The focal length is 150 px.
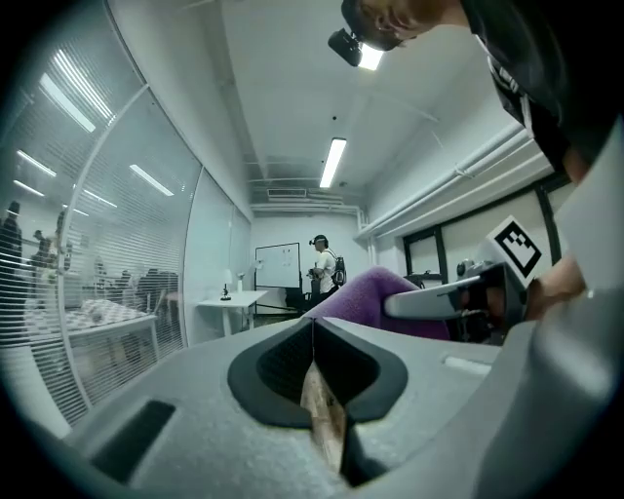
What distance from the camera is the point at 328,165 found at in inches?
91.22

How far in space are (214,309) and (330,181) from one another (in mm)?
2970

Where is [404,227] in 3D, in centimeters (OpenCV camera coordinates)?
(189.0, -41.5, 279.3)

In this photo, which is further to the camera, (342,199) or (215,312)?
(342,199)

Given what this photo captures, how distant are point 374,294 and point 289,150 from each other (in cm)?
321.2

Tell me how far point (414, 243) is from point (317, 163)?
9.314ft

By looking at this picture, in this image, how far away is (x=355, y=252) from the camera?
13.437 ft

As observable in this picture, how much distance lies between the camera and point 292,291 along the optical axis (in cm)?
334.0

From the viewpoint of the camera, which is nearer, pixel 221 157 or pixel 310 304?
pixel 221 157

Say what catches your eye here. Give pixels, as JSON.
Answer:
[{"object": "cloth", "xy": [361, 291]}]

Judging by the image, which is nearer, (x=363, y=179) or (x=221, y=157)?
(x=221, y=157)

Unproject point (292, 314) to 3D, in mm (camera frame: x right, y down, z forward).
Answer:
(-541, 1679, 3480)

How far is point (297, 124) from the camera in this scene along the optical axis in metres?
2.053

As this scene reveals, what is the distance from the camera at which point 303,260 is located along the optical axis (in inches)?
150.91

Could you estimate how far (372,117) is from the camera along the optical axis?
1.860 m

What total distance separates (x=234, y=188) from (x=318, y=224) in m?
2.338

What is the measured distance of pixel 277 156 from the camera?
2723mm

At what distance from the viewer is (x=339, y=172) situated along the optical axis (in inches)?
127.91
